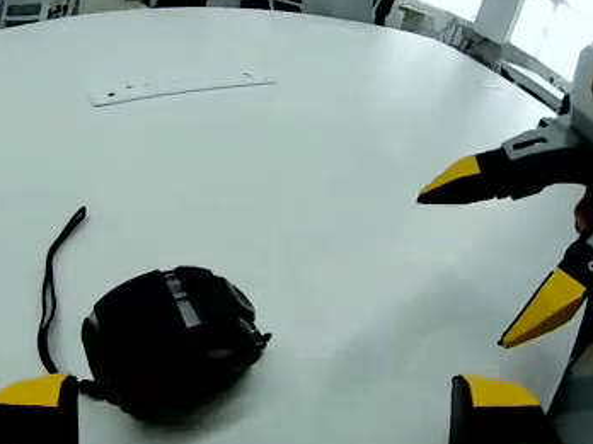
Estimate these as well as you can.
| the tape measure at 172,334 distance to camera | 0.138 m. |
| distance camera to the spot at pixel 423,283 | 0.304 m. |
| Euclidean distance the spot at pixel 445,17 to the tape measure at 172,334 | 6.379 m. |
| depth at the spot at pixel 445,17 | 4.888 m. |
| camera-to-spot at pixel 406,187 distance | 0.416 m. |
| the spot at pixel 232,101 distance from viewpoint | 0.474 m. |
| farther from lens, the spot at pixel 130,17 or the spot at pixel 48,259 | The spot at pixel 130,17. |
